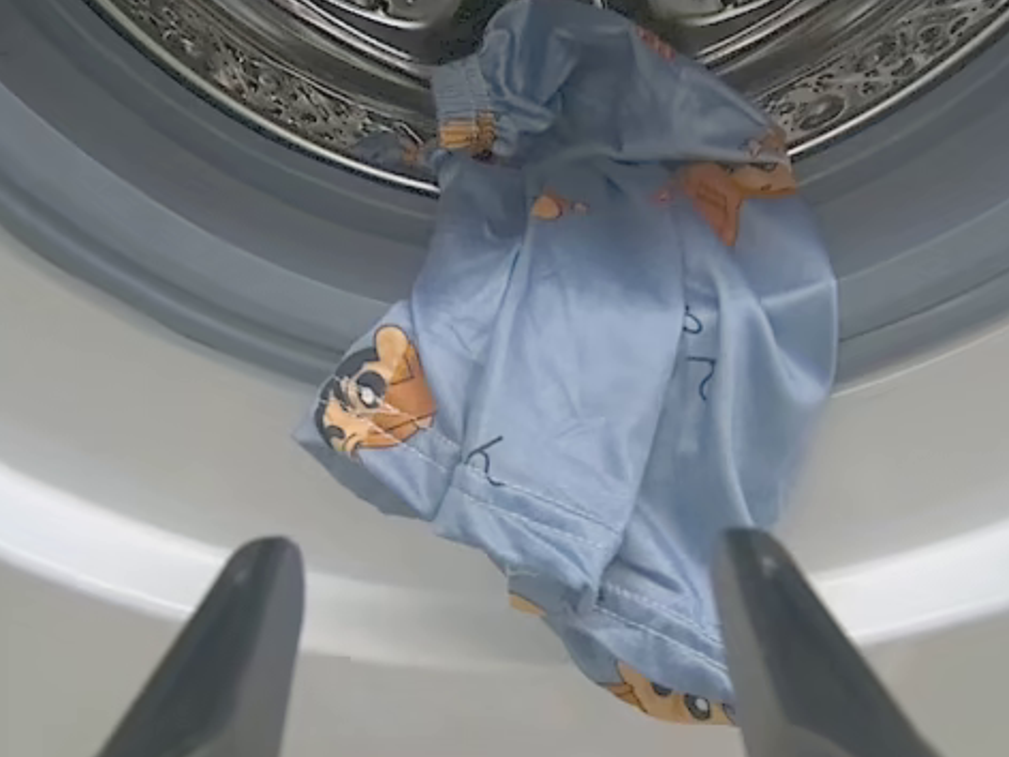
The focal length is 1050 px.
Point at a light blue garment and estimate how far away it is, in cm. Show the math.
Position in the image: (567, 407)
Opposite edges: (419, 277), (811, 426)
Size in the image = √((811 - 419)² + (426 - 277)²) = 419 px
Physical size ≈ 10.1 cm
Distance from the camera = focal length · physical size / size in the image = 1050 · 10.1 / 419 = 25.3 cm
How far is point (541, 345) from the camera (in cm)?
24.6
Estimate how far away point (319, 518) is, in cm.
28.5
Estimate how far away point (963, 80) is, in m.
0.25
